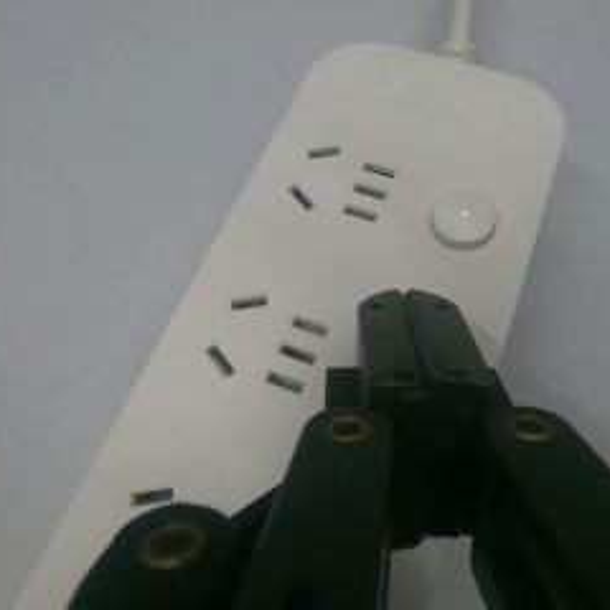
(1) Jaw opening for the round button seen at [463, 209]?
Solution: 14 mm.
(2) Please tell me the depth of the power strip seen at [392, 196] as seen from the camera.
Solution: 127 mm.
